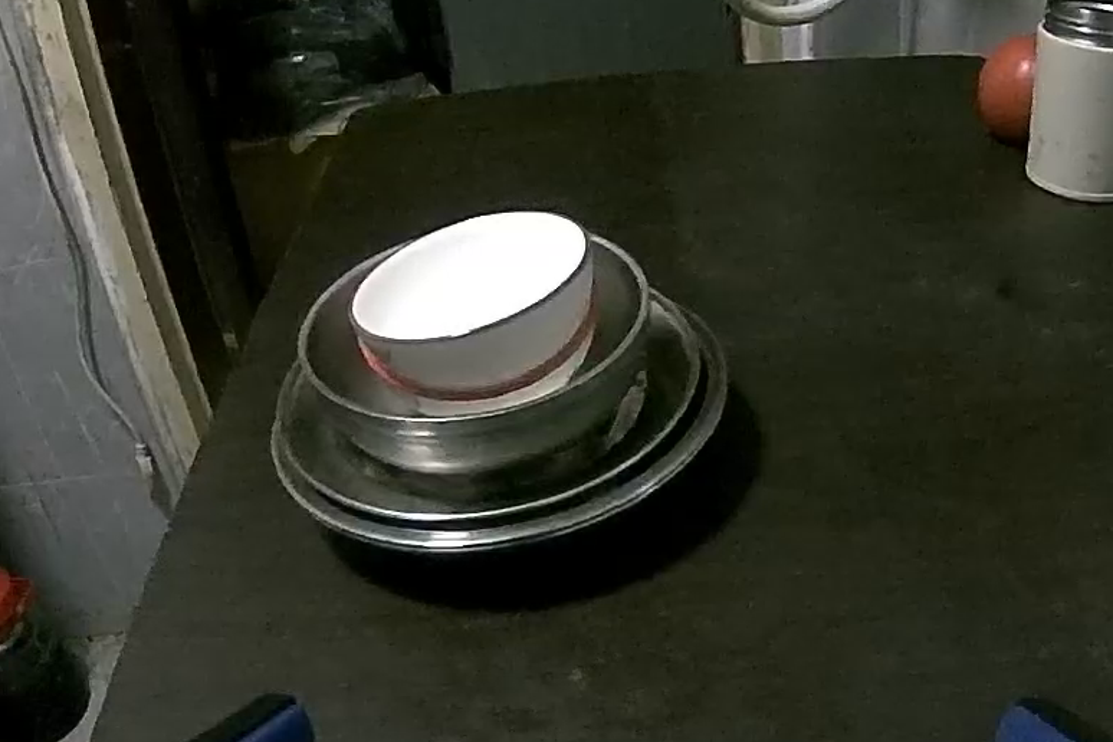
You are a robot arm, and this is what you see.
Operator: Give the depth of the smaller white bowl at (x=478, y=311) relative to the camera. A rough figure will do.
Robot: Roughly 349 millimetres.
Operator: How far away from the viewer does the steel bowl at (x=381, y=420) sit? A rough figure will do.
Robot: Roughly 342 millimetres.
Operator: Give me the width of the smaller white bowl at (x=478, y=311), please. A rough figure will do.
Robot: Roughly 82 millimetres.
